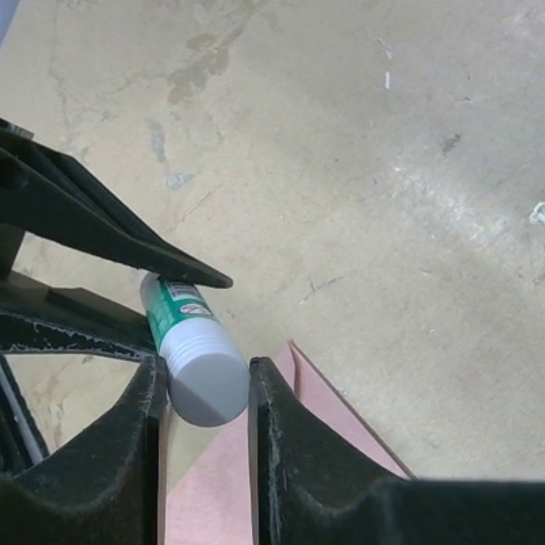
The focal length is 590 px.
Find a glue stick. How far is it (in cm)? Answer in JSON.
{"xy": [199, 351], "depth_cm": 14.7}
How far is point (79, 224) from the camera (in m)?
0.164
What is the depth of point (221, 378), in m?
0.147
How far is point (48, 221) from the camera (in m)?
0.159
